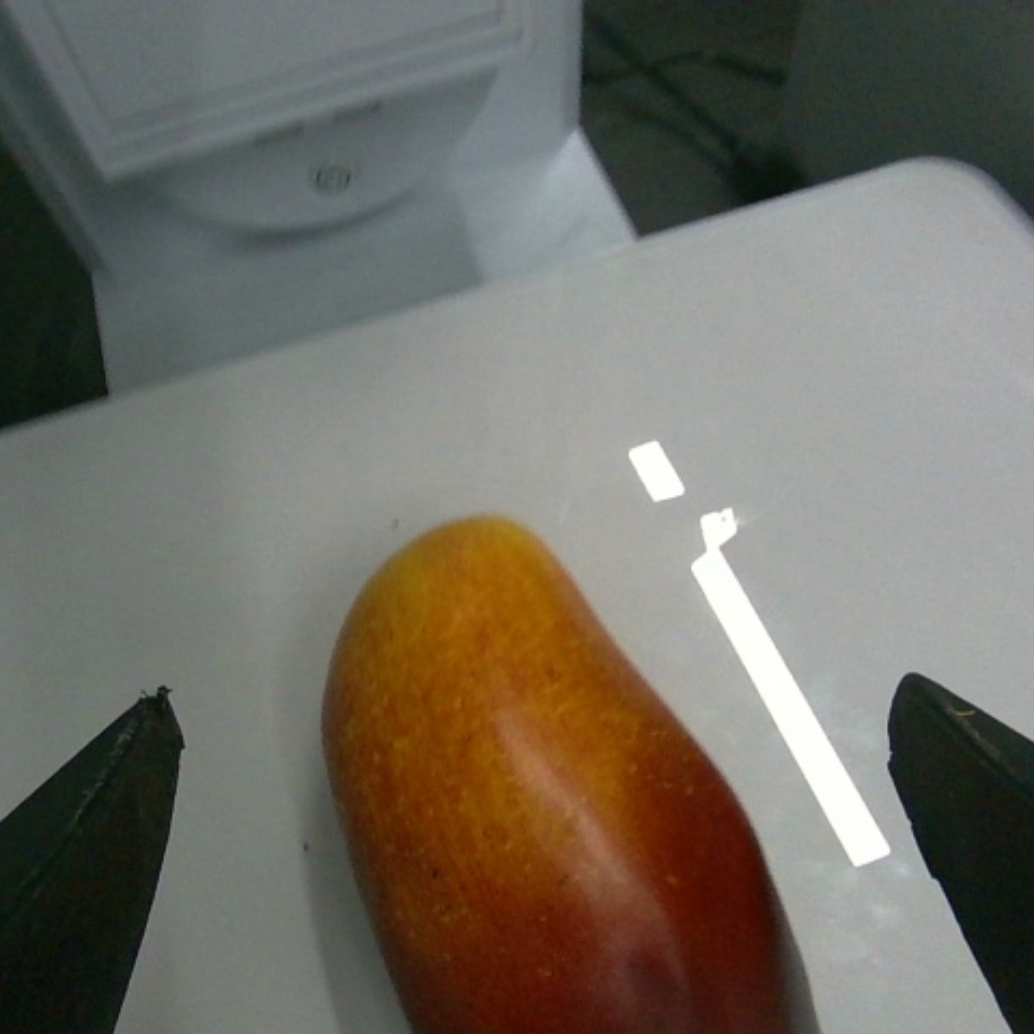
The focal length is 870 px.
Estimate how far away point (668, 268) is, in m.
0.246
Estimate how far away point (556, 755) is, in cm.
12.7
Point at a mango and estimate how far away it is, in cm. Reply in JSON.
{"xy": [563, 873], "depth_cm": 11.8}
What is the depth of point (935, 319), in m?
0.229
